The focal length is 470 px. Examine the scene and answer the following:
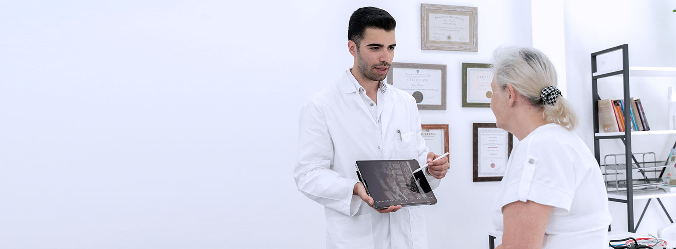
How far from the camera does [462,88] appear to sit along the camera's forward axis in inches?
121

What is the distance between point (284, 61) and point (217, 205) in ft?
3.08

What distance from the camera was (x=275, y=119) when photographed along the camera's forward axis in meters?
2.79

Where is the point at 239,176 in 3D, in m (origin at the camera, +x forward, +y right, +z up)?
(2.75, -0.58, -0.31)

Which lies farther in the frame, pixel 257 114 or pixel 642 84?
pixel 642 84

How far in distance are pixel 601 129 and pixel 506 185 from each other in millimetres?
2354

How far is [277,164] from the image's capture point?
9.16ft

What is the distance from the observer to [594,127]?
3.16 m

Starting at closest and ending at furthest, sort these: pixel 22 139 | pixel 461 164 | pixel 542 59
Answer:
pixel 542 59 → pixel 22 139 → pixel 461 164

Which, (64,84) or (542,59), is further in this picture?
(64,84)

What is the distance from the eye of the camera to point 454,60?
3.07m

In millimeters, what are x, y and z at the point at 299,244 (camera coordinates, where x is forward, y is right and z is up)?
(2809, -229, -723)

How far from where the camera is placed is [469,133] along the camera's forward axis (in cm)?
308

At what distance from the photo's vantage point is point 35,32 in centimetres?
254

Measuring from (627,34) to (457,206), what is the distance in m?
1.79

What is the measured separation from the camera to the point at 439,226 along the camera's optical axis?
3037mm

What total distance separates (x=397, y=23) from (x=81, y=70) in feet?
6.18

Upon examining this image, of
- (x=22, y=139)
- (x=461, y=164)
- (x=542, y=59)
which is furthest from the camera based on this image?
(x=461, y=164)

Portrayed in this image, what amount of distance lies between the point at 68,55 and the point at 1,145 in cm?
59

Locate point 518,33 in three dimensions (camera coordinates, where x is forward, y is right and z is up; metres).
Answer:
(3.21, 1.25, 0.63)

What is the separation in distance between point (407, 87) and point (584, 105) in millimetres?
1301

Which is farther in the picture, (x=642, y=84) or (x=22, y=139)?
(x=642, y=84)

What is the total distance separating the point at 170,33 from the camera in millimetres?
2678
